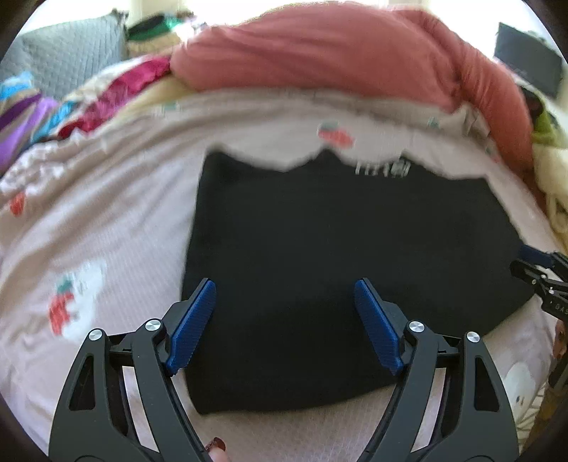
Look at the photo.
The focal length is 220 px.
camera to point (451, 161) distance pls
Use inches. Reply in plain English.
Answer: Looks like 12.6 in.
camera to point (368, 356) distance pls
Use inches. Reply in plain English.
Answer: Looks like 4.4 in.
camera to point (211, 374) distance pls
Use inches. Reply in plain English.
Answer: Looks like 4.0 in.
